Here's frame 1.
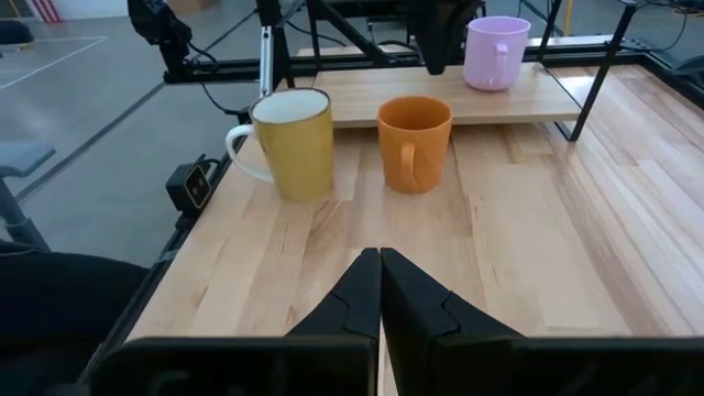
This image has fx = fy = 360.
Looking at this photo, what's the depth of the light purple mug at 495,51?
About 19.8 inches.
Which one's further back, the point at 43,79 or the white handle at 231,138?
The point at 43,79.
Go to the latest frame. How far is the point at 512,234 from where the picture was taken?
About 15.5 inches.
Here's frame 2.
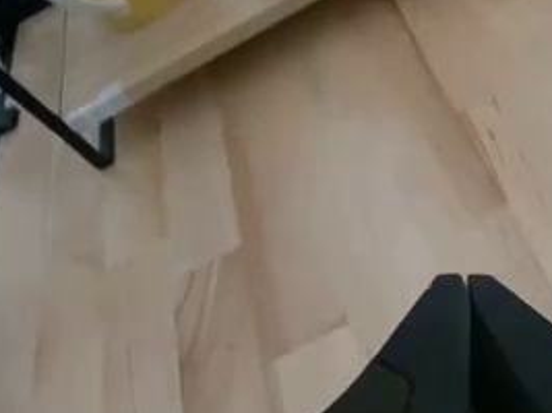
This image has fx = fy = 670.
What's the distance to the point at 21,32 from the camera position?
About 27.1 inches.
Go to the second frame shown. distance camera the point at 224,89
About 19.0 inches.
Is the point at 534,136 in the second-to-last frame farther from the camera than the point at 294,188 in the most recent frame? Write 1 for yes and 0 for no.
1
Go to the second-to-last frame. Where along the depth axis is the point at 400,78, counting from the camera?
About 24.6 inches.
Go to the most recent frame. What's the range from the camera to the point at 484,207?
About 12.4 inches.
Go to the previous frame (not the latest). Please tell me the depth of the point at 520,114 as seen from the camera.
About 19.7 inches.
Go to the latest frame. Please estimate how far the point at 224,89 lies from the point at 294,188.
About 4.9 inches.
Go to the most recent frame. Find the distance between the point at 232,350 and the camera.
About 13.7 inches.
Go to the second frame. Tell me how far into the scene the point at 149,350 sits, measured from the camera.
About 14.9 inches.
